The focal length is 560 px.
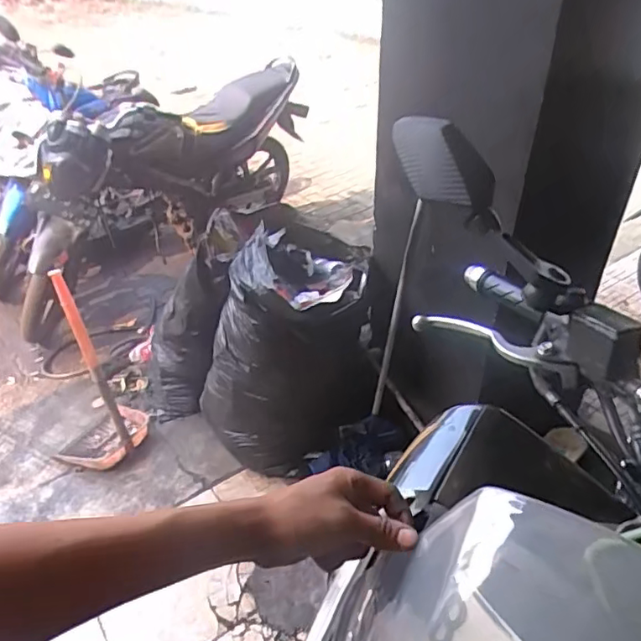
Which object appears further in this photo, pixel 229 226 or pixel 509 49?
pixel 229 226

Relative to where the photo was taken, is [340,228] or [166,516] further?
[340,228]

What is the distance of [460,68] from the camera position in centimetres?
104.4

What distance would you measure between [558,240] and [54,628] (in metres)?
1.322

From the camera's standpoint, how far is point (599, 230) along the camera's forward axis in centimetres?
140.6

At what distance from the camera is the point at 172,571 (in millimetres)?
412

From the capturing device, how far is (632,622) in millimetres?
381

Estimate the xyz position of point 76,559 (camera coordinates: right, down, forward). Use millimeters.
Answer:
(-164, 161, 378)

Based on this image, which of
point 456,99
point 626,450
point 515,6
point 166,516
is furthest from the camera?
point 456,99

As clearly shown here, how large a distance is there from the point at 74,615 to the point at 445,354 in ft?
4.085

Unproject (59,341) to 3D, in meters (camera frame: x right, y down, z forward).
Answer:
(-1.202, 0.098, 2.578)

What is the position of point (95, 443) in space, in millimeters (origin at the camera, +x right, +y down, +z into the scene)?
(-761, 415, 1893)

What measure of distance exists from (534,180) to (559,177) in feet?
0.253

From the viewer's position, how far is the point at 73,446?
1.907 m

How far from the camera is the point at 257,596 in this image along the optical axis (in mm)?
1409

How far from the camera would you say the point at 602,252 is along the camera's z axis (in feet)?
4.772

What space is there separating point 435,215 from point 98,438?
1.359 meters

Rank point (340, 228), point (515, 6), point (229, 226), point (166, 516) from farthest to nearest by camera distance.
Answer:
point (340, 228) > point (229, 226) > point (515, 6) > point (166, 516)

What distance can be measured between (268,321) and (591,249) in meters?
0.852

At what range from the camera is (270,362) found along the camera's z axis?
1522 millimetres

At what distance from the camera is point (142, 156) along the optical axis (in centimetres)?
251.6

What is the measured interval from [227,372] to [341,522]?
3.997 ft

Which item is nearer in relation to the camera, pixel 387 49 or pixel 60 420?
pixel 387 49
